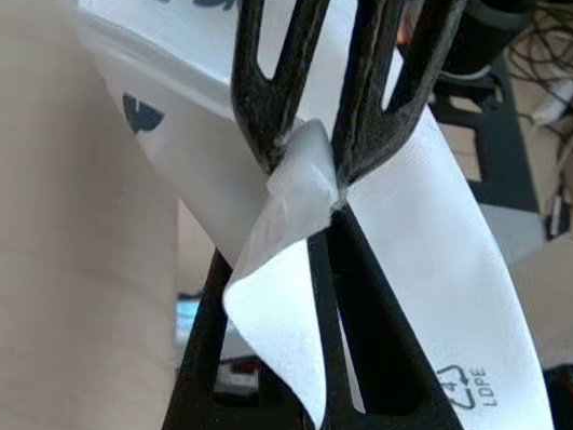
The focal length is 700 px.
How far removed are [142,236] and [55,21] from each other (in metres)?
0.099

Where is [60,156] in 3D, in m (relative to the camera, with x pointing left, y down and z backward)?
(0.084, -0.022, -0.255)

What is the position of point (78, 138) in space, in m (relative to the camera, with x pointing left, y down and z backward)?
(0.080, -0.029, -0.262)

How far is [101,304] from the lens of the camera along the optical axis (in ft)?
0.779

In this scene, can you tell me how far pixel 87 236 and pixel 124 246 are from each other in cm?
1.4

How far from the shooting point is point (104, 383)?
22.6 centimetres

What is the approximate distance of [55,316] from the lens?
0.229m

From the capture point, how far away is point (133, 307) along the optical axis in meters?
0.243

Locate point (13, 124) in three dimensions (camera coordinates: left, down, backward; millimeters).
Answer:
(101, -33, -252)

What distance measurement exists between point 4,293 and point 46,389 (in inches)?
1.36

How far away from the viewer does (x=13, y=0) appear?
27.6 centimetres

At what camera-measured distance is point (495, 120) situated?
62.8 cm

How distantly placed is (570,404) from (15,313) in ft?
1.338

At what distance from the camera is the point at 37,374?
0.217 m

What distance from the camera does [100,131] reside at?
0.268m

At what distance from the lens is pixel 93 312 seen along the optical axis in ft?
0.771
